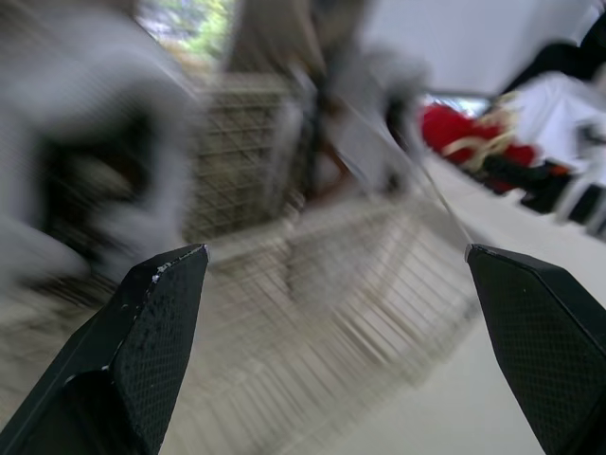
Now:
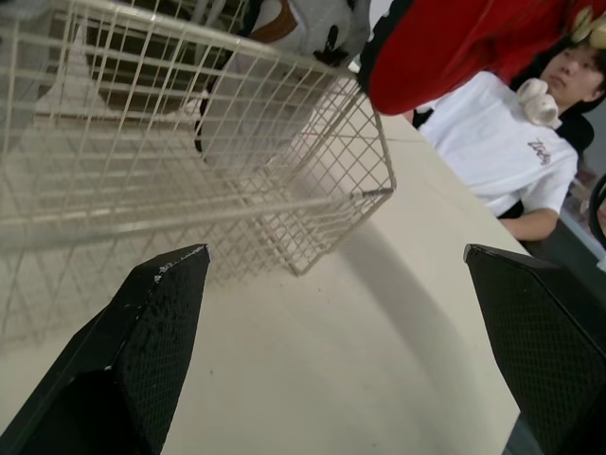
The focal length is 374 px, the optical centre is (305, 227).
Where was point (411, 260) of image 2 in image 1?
hidden
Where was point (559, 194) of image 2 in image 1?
out of view
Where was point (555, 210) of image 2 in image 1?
out of view
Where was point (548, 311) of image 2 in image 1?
on the gripper
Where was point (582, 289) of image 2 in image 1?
on the gripper
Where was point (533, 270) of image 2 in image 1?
on the gripper
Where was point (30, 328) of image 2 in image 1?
out of view
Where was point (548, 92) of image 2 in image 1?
out of view
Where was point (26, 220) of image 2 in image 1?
hidden
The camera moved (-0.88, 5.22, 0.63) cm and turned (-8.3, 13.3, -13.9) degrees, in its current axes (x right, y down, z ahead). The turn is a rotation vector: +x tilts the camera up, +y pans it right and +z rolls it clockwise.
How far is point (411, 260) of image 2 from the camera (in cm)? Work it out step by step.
Same point in image 1: hidden, so can't triangulate
Depth by eye ≈ 39.1 cm
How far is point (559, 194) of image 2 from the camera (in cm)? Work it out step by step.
Same point in image 1: out of view, so can't triangulate
Depth by eye ≈ 109.8 cm
